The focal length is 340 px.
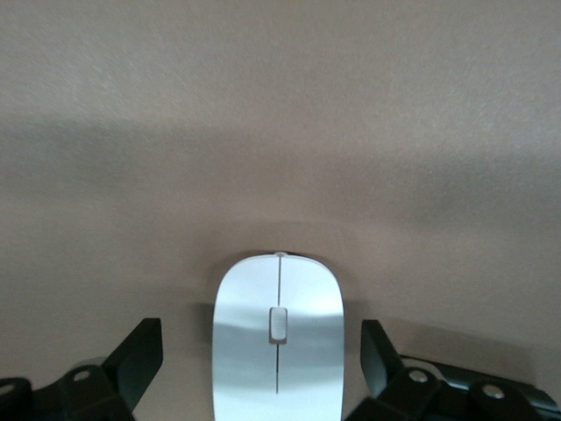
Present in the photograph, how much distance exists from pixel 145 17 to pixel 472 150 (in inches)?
5.76

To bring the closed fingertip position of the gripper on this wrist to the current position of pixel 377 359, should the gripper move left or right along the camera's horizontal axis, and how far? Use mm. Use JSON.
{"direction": "right", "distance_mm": 46}

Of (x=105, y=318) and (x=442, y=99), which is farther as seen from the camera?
(x=105, y=318)

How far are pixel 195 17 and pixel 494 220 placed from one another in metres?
0.153

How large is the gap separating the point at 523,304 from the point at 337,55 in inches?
5.50

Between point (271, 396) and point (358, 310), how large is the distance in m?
0.055

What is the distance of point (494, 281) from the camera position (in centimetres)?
15.4

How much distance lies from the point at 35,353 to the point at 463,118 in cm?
23.2

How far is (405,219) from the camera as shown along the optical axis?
150 mm

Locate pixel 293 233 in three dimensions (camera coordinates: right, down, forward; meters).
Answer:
(0.004, 0.009, 0.154)

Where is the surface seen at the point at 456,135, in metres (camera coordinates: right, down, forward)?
(0.073, -0.033, 0.142)

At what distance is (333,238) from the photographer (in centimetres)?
15.3

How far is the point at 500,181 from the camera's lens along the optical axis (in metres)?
0.145

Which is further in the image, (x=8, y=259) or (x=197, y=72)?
(x=8, y=259)

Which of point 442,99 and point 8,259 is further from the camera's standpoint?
point 8,259

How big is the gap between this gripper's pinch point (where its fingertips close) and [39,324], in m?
0.112

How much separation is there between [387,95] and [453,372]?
13.2 cm

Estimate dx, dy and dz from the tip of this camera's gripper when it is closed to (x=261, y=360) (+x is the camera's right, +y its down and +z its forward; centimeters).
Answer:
(0.1, 0.0, -2.1)

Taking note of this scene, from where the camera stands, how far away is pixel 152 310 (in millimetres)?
165

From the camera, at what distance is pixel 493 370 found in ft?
0.534

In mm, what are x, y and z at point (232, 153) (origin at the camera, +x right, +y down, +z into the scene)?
(-22, -26, 147)

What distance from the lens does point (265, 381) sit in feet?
0.475

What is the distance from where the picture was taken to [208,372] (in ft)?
0.561

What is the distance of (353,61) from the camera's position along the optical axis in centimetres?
13.8
